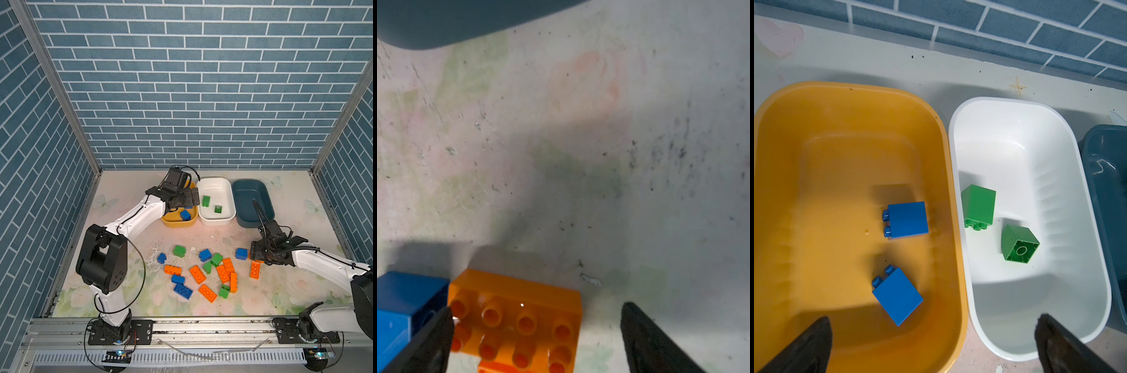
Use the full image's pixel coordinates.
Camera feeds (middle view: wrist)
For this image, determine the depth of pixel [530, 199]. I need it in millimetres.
It's roughly 110 mm from the lens.
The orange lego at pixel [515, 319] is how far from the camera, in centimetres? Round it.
I'd estimate 9 cm.
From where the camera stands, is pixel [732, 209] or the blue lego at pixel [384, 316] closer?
The blue lego at pixel [384, 316] is closer to the camera.
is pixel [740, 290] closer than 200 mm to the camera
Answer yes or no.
yes
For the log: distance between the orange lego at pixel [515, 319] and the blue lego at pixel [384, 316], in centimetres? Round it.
It's about 6 cm.
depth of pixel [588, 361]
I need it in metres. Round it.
It's about 0.11 m away.
